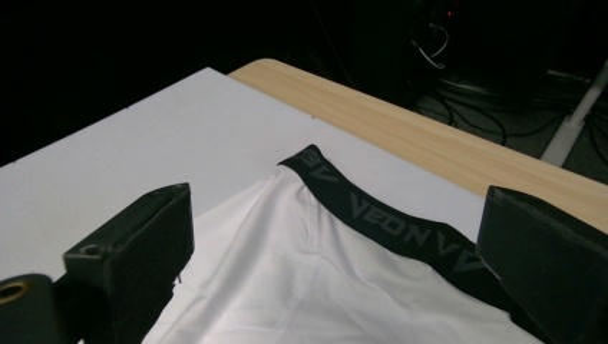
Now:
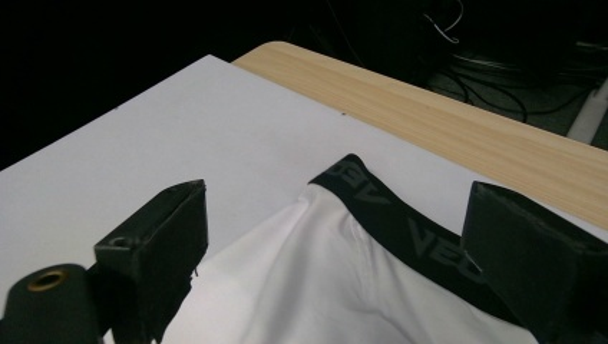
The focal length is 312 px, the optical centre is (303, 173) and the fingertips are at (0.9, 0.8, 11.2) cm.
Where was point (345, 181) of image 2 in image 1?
[304, 163]
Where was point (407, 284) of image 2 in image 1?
[344, 236]
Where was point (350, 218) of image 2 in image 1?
[305, 189]
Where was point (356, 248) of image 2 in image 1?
[307, 210]
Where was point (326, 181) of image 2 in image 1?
[290, 162]
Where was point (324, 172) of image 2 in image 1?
[290, 157]
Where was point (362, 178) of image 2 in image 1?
[317, 161]
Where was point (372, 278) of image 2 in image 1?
[316, 230]
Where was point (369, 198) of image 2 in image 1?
[322, 176]
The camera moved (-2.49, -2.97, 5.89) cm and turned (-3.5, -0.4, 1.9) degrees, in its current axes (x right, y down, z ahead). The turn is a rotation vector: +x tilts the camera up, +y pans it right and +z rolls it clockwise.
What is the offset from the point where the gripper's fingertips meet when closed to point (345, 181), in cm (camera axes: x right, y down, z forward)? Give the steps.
In image 1: (304, 163)
Lens distortion: small
Corrected for the turn = (304, 163) rotated by (3.5, 0.4, -1.9) degrees = (306, 144)
Parallax in x = 306 - 345 = -39 px
Pixels from centre = 306 - 303 = 3 px
Depth = (focal length * move right - pixels from centre * move ahead) / parallax = (312 * (-2.49) - 3 * 5.89) / (-39) = (-776.88 - 17.67) / (-39) = -794.55 / (-39) = 20.4 cm
Right of the camera = (x - centre x) * depth / focal length = (345 - 303) * 20.4 / 312 = 2.7 cm
Down from the camera = (y - centre y) * depth / focal length = (181 - 173) * 20.4 / 312 = 0.5 cm
From the fingertips = (right, down, depth) - fingertips = (2.7, 0.5, 20.4) - (0.9, 0.8, 11.2) = (1.8, -0.3, 9.2) cm
Between the fingers? no
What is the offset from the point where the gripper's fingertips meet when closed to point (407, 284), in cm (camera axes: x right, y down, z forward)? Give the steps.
In image 1: (344, 236)
Lens distortion: small
Corrected for the turn = (344, 236) rotated by (3.5, 0.4, -1.9) degrees = (348, 215)
Parallax in y = 215 - 284 = -69 px
Pixels from centre = 215 - 173 = 42 px
Depth = (focal length * move down - pixels from centre * move ahead) / parallax = (312 * (-2.97) - 42 * 5.89) / (-69) = (-926.64 - 247.38) / (-69) = -1174.02 / (-69) = 17.0 cm
Right of the camera = (x - centre x) * depth / focal length = (407 - 303) * 17.0 / 312 = 5.7 cm
Down from the camera = (y - centre y) * depth / focal length = (284 - 173) * 17.0 / 312 = 6.0 cm
From the fingertips = (right, down, depth) - fingertips = (5.7, 6.0, 17.0) - (0.9, 0.8, 11.2) = (4.8, 5.2, 5.8) cm
Between the fingers? no
